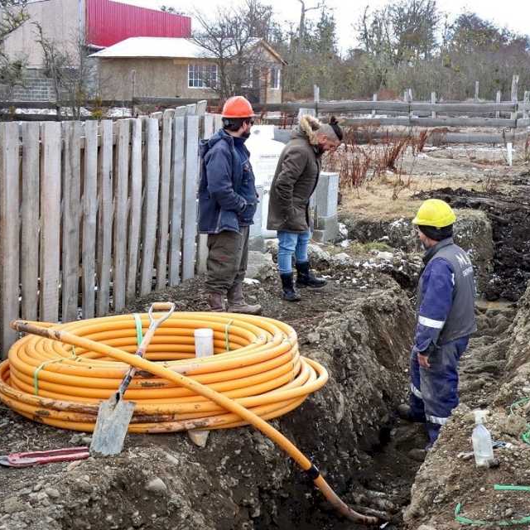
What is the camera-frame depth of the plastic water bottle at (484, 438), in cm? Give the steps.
Edges: (478, 410), (485, 466)
Physical span parallel to the image plane ≈ 33.3 cm
Span in pixels = √((485 - 478)² + (466 - 410)²) = 56 px
Focal length ≈ 800 px
Depth = focal length · physical span / span in pixels = 800 · 33.3 / 56 = 475.7 cm
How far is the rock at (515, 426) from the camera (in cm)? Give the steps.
Edges: (501, 425), (526, 425)
Physical span parallel to the image plane ≈ 16.3 cm
Span in pixels = 526 - 501 = 25 px
Depth = focal length · physical span / span in pixels = 800 · 16.3 / 25 = 521.6 cm
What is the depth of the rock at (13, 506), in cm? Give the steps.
Edges: (1, 509), (25, 502)
Physical span parallel to the image plane ≈ 11.2 cm
Span in pixels = √((25 - 1)² + (509 - 502)²) = 25 px
Depth = focal length · physical span / span in pixels = 800 · 11.2 / 25 = 358.4 cm
